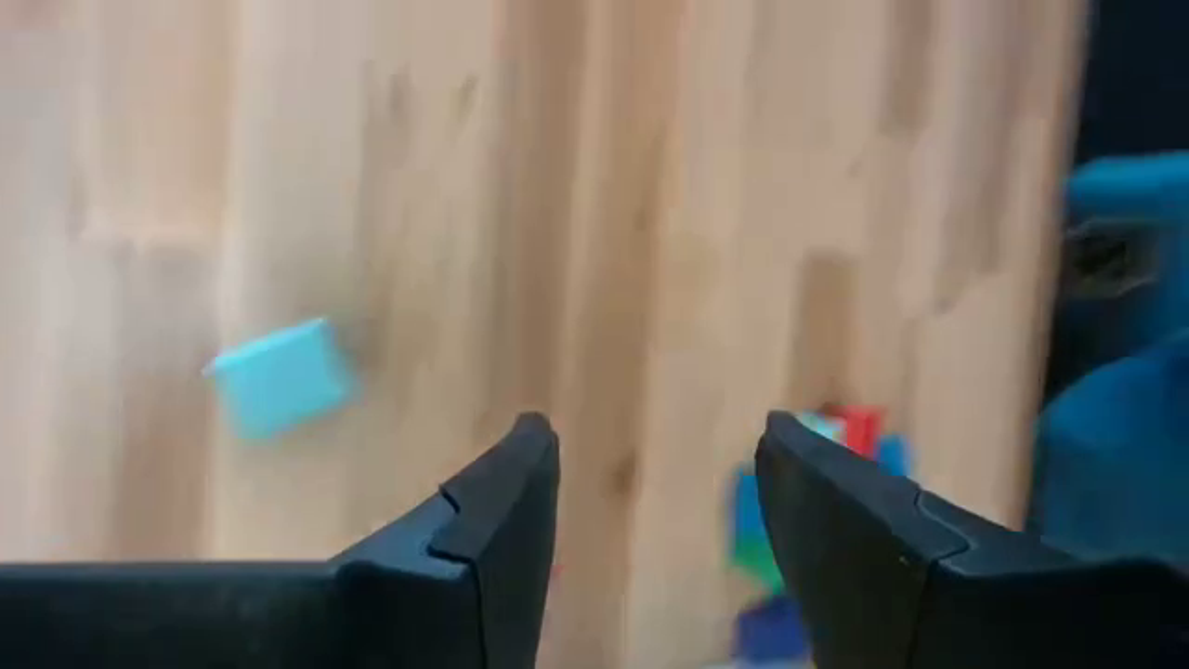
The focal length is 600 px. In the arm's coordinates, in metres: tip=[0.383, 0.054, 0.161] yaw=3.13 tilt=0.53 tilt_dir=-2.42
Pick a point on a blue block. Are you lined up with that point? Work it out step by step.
Blue block: at (283, 378)
Where the gripper would land: (477, 386)
Offset right in the picture: about -0.072 m
Offset up in the picture: about 0.006 m
Picture right, in the arm's axes = (cos(yaw), sin(yaw)) = (cos(3.13), sin(3.13)) = (-1.000, 0.012)
Picture up, in the arm's axes = (-sin(yaw), cos(yaw)) = (-0.012, -1.000)
Move = offset right * picture right + offset up * picture up = -0.072 * (-1.000, 0.012) + 0.006 * (-0.012, -1.000) = (0.072, -0.007) m
New position = tip + move = (0.383, 0.054) + (0.072, -0.007) = (0.455, 0.047) m
Length of the move = sqrt(0.072^2 + (-0.007)^2) = 0.072 m
Lined up (within 0.02 m)? 0.072 >= 0.02, so no
